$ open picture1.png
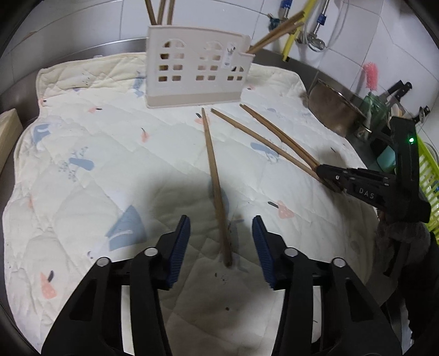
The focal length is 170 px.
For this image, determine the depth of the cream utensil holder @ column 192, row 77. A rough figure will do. 24 cm
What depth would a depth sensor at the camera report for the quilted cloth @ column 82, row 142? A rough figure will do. 17 cm
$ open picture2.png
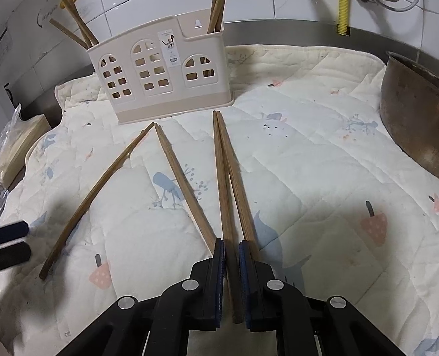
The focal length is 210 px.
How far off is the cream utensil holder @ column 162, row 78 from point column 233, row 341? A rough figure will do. 29 cm
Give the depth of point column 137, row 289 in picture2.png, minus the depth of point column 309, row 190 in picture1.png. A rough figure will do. -9 cm
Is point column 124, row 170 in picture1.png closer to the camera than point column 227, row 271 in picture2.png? no
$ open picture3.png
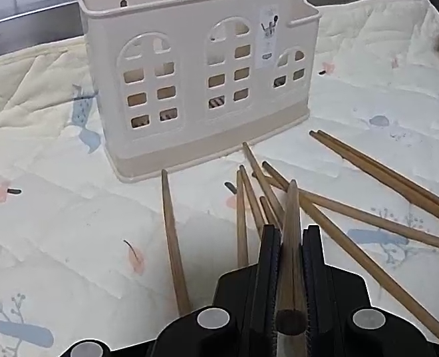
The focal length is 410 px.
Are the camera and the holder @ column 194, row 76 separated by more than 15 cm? yes
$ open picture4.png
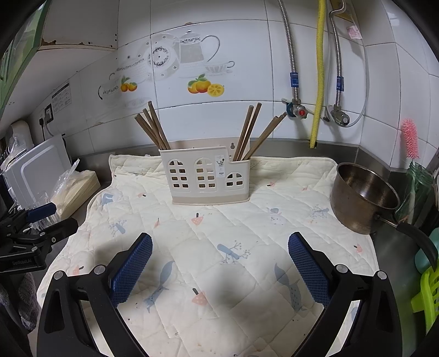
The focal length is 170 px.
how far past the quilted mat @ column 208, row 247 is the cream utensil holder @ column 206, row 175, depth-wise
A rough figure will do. 7 cm
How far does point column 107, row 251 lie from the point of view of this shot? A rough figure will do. 28 cm
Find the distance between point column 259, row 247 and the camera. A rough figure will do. 28 cm
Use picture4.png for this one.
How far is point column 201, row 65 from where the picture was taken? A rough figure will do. 36 cm
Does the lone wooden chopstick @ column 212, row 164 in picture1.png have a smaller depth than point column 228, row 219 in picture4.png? yes
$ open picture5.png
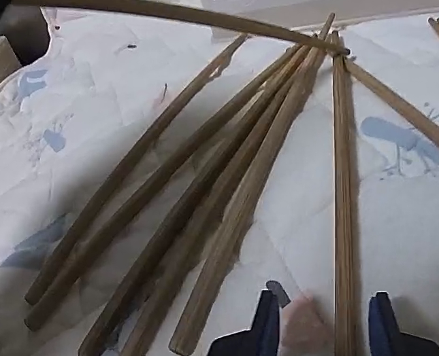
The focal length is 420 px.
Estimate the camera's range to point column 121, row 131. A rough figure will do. 28 cm
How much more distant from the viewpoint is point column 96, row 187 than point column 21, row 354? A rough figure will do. 7 cm
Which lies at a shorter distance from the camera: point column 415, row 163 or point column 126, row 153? point column 415, row 163
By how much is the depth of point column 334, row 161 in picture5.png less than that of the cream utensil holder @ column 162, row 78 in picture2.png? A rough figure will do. 7 cm
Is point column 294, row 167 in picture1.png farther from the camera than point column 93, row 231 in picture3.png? no
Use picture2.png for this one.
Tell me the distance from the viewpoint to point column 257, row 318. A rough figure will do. 6 cm
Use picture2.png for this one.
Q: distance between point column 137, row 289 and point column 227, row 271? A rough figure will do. 7 cm
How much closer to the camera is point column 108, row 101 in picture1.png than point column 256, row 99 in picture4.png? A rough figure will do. 16 cm
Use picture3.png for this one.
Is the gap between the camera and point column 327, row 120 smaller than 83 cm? yes
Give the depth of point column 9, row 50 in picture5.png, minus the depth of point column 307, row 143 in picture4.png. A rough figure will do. 11 cm
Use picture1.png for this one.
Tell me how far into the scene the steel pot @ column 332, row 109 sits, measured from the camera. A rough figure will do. 32 cm
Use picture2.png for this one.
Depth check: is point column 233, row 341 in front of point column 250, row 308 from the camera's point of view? no
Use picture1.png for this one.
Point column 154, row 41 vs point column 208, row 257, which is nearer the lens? point column 208, row 257
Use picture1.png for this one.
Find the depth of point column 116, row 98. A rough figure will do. 26 cm
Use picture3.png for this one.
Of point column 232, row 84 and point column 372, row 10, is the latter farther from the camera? yes
